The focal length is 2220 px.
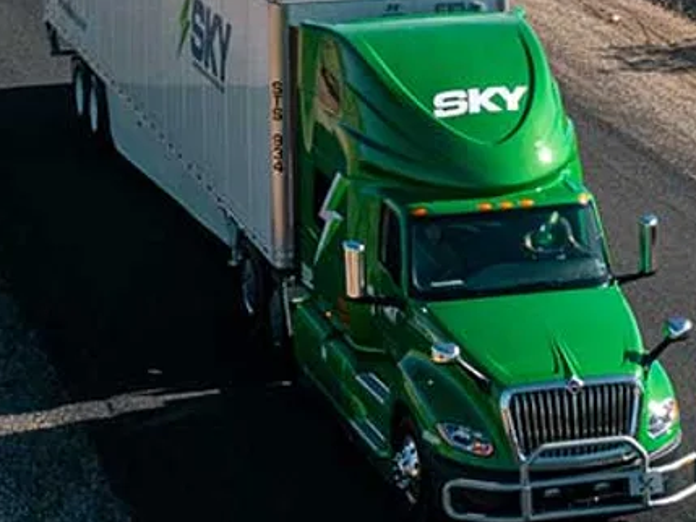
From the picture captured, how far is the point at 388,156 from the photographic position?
716 inches

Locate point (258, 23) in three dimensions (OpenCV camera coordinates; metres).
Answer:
(-0.80, -2.13, 19.84)

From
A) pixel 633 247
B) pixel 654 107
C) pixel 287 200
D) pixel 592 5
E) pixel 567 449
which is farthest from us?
pixel 592 5

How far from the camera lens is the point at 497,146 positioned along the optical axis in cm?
1805

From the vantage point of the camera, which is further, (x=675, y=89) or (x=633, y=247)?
(x=675, y=89)

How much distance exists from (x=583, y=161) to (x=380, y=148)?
8.83 metres

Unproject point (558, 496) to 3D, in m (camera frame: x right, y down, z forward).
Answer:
(1.58, 1.77, 16.65)

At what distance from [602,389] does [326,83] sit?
3.93 m

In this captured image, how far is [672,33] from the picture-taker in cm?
3287

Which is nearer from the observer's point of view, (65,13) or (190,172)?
(190,172)

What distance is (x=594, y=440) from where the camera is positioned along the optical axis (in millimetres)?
16694

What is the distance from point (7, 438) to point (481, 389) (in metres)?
4.70

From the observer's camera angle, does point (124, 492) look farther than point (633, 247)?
No

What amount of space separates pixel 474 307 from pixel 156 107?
7083 millimetres

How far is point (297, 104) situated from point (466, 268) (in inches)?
105

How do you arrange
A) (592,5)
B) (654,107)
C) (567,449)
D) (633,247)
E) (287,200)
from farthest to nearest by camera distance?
(592,5) > (654,107) > (633,247) > (287,200) > (567,449)

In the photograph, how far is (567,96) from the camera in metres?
29.6

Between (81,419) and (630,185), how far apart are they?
8833 millimetres

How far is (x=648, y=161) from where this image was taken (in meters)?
26.9

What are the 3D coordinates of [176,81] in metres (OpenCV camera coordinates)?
(-1.76, -1.84, 22.71)

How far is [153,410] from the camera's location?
19.8m

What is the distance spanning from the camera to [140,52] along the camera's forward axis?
24.2m

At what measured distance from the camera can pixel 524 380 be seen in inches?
658
